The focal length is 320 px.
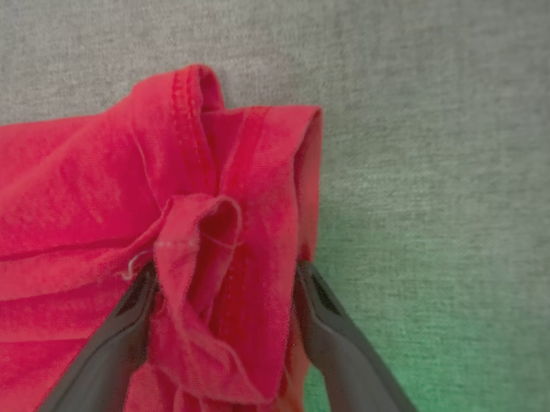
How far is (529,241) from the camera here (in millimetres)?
88

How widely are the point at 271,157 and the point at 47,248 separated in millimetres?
76

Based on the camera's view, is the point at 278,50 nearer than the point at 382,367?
No

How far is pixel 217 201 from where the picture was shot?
0.085 m

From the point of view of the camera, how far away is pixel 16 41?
0.101m

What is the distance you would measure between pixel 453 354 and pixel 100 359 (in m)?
0.087

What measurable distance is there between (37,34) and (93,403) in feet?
0.396

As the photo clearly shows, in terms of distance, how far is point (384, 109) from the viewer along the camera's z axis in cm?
9.1

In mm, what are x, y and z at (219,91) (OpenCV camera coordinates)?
(-16, -33, 93)

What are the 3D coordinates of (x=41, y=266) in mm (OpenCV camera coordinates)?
(-73, 19, 89)

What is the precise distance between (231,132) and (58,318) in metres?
0.080

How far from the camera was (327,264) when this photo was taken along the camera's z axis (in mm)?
90

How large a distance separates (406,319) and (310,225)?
35 mm

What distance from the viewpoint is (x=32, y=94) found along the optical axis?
0.323 feet

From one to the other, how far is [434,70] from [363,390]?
0.081 meters

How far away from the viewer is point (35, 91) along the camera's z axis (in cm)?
9.8

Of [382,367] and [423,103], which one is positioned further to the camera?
[423,103]

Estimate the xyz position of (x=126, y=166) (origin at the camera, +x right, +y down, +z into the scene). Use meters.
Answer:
(-0.043, -0.012, 0.087)

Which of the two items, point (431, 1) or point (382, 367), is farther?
point (431, 1)

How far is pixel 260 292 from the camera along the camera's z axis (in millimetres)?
86

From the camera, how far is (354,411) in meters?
0.064
